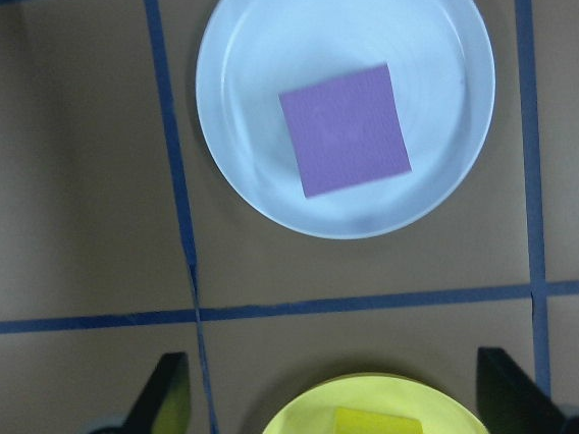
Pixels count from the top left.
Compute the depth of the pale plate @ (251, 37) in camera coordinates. Looks like 31.6 cm.
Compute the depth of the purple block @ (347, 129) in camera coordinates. Looks like 31.4 cm.
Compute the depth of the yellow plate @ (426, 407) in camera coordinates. Looks like 34.1 cm.
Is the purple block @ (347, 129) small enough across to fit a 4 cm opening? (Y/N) N
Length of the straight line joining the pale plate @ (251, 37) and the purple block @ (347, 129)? roughly 8.9 cm
